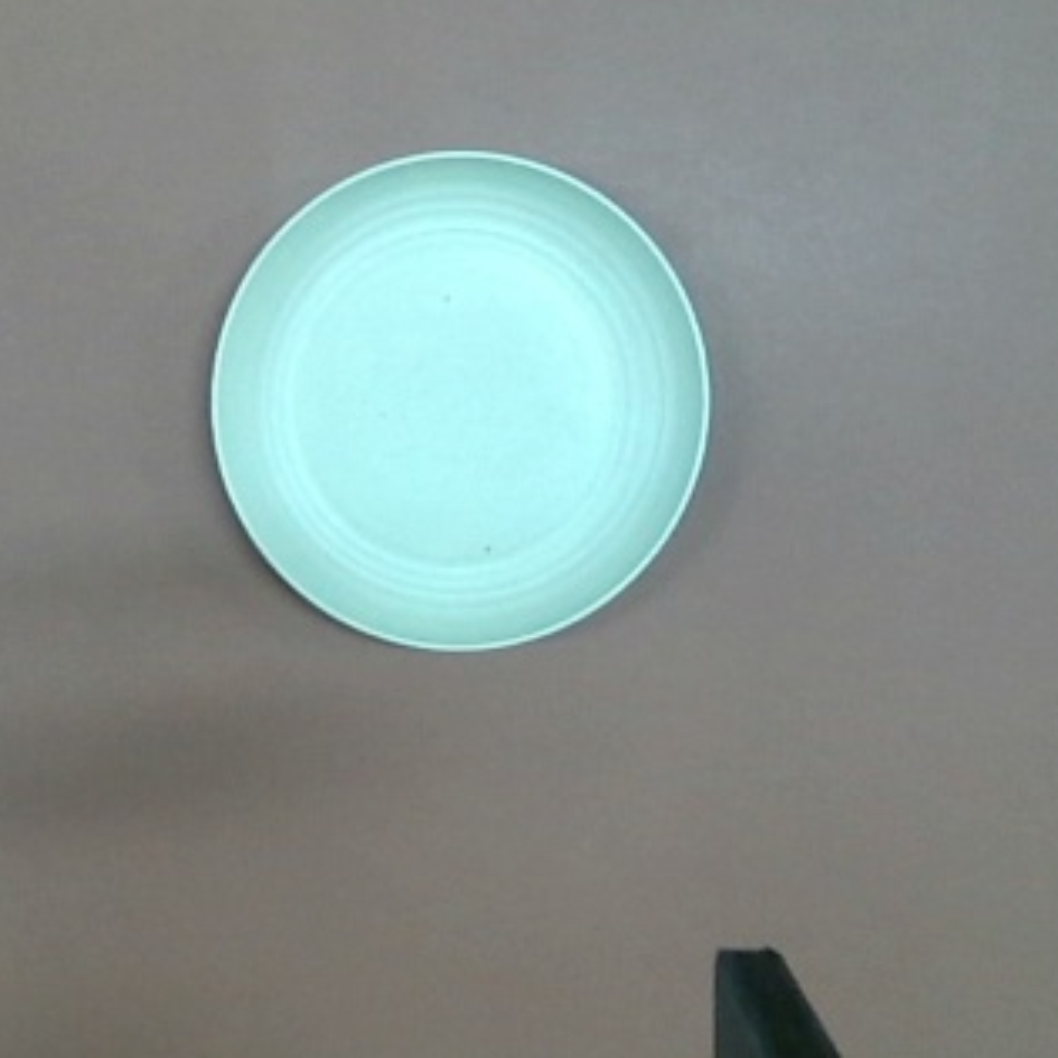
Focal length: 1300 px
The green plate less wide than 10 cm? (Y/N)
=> N
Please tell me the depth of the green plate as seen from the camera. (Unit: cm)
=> 61
